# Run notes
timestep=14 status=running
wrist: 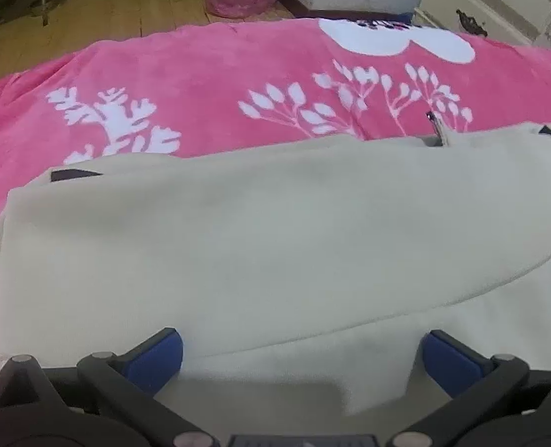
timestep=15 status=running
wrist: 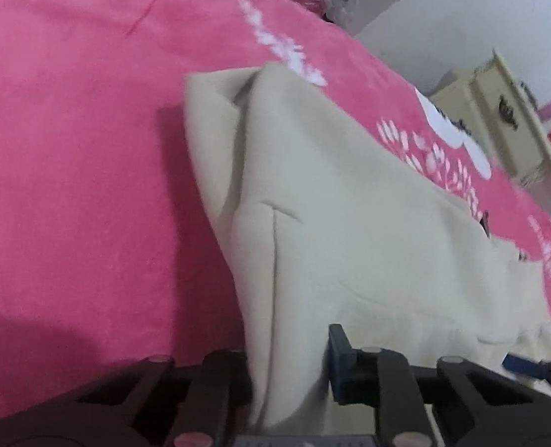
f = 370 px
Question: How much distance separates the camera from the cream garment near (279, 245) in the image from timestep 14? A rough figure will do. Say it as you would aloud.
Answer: six inches

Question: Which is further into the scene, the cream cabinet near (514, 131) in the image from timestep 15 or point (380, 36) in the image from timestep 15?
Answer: point (380, 36) in the image from timestep 15

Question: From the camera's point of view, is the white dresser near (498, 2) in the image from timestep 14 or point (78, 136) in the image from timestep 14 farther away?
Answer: the white dresser near (498, 2) in the image from timestep 14

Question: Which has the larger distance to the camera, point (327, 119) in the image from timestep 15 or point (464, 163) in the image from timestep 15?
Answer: point (464, 163) in the image from timestep 15

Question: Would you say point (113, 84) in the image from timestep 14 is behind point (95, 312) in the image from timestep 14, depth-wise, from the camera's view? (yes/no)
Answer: yes

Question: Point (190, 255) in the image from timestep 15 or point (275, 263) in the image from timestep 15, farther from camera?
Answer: point (190, 255) in the image from timestep 15

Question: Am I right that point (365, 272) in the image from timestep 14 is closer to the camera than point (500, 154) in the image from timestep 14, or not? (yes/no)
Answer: yes

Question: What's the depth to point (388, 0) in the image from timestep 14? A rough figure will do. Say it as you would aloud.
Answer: fifty inches

